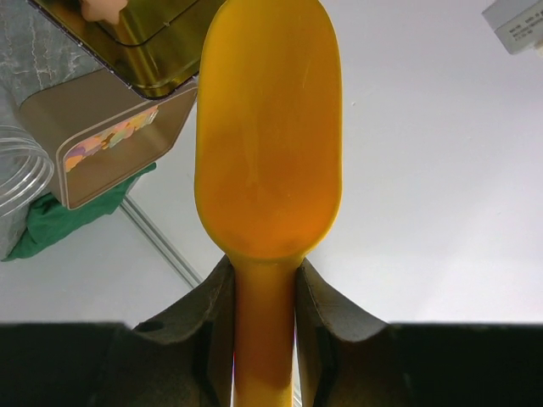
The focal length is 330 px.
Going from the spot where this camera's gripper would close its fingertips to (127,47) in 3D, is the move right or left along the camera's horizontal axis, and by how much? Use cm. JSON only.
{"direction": "left", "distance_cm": 7.0}

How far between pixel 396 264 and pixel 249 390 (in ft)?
1.826

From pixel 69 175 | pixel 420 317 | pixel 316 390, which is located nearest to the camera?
pixel 316 390

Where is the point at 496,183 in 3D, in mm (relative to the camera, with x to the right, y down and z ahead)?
(339, -31, 491)

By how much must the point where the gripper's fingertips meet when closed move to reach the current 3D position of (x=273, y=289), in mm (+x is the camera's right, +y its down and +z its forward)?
(3, 9, -31)

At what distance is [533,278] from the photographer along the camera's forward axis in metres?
0.526

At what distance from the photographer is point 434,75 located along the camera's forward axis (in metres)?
0.464

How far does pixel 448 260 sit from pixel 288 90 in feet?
1.851

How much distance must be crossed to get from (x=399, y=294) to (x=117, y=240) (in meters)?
0.643

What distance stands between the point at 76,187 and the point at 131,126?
117 millimetres

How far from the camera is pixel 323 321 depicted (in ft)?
0.231

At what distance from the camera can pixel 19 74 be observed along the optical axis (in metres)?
0.271

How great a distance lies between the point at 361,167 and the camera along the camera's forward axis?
568 millimetres

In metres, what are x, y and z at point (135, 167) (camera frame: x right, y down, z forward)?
(-0.208, -0.057, 0.510)

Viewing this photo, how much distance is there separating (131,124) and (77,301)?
1.356ft

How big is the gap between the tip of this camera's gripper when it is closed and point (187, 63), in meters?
0.109

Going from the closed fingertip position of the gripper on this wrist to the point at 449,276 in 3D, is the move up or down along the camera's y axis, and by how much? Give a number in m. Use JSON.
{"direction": "down", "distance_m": 0.108}

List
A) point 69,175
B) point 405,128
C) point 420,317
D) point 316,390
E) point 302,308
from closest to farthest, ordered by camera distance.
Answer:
point 316,390 → point 302,308 → point 69,175 → point 405,128 → point 420,317

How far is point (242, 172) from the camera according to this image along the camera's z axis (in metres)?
0.117

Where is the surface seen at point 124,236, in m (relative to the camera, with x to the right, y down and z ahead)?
(-0.357, 0.080, 0.809)

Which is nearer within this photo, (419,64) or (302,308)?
(302,308)

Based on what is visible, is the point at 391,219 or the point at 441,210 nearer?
the point at 441,210

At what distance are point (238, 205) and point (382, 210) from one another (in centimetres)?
51.5

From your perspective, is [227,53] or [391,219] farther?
[391,219]

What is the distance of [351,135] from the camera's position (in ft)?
1.805

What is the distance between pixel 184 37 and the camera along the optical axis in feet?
0.576

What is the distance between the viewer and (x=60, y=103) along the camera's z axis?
309 mm
